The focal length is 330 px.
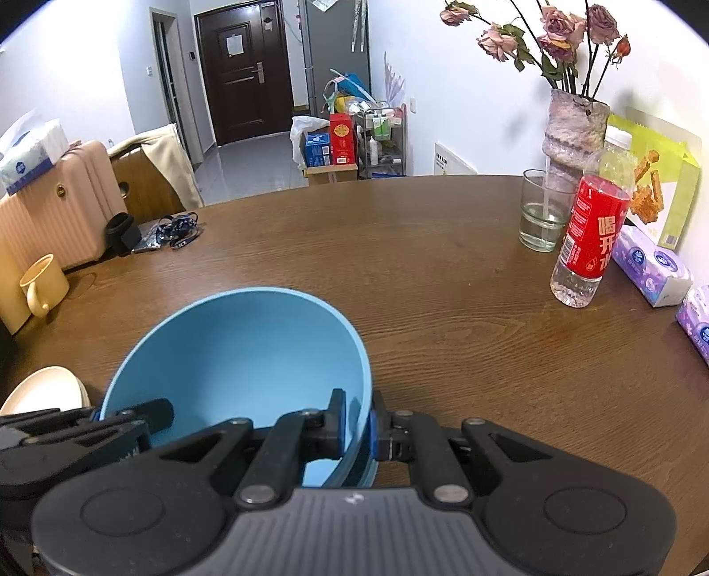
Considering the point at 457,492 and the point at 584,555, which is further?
the point at 457,492

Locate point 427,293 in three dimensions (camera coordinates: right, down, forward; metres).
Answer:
(0.086, -0.031, 0.389)

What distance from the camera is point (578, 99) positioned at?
0.389 metres

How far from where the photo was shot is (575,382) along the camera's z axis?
0.926ft

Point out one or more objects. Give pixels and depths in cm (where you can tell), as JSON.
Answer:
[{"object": "dark door", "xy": [248, 80], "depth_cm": 353.7}, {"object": "drinking glass", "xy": [541, 213]}, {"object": "bench", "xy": [443, 275], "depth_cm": 41.3}, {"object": "red-labelled bottle", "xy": [590, 239], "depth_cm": 29.0}, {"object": "wire rack", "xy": [383, 138]}]

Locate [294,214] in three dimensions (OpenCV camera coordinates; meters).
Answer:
(-0.109, -0.186, 0.558)

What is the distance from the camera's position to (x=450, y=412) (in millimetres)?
278

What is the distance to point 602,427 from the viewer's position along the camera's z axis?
0.242 m

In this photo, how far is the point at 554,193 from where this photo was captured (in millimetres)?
375

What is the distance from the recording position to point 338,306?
38.2 cm

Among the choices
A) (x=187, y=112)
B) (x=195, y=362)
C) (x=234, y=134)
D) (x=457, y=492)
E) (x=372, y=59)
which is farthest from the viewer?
(x=234, y=134)

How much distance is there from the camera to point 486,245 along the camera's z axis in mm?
458

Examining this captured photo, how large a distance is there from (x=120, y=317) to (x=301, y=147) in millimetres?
2028

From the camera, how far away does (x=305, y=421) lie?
0.097 metres

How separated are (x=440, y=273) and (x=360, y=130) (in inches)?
69.36

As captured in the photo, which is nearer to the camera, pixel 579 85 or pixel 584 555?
pixel 584 555

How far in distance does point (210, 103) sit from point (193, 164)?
110.4cm

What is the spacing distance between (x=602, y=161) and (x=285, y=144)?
13.975ft
